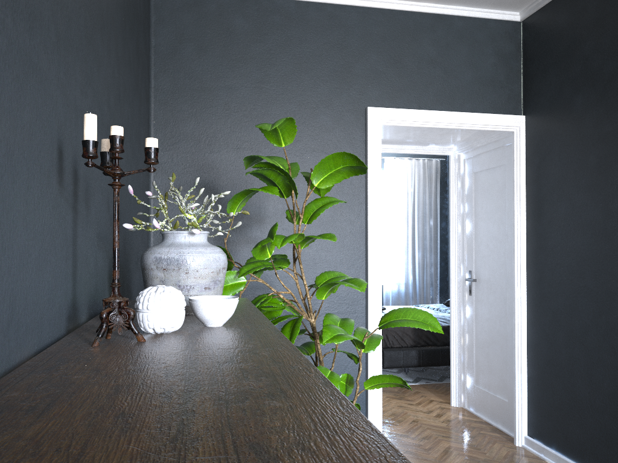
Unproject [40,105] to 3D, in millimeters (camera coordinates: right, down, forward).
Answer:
(-503, -252, 1002)

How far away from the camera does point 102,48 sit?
5.39 feet

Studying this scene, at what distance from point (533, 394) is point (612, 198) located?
1443mm

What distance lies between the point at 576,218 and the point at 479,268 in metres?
1.23

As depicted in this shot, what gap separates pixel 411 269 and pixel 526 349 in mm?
4729

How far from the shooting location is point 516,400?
145 inches

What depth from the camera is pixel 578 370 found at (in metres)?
3.17

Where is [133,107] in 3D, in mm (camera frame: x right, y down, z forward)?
(-794, -601, 2416)

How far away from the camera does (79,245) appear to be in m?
1.34

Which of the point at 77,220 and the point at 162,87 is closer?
the point at 77,220

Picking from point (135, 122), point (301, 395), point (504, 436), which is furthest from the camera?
point (504, 436)

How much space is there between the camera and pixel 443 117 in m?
3.58

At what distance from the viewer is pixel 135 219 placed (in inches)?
56.0

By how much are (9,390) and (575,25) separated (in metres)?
3.53

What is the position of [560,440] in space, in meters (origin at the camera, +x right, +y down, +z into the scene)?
(1.56, 1.25, 3.33)

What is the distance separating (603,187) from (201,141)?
7.69 ft

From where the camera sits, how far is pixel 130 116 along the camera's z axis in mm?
2312

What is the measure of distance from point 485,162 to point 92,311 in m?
3.51

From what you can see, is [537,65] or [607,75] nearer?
[607,75]

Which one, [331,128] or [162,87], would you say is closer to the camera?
[162,87]

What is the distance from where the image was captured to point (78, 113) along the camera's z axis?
132 cm

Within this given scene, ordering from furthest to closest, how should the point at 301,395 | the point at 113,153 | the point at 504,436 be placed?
the point at 504,436 > the point at 113,153 > the point at 301,395

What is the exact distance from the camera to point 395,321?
219 cm
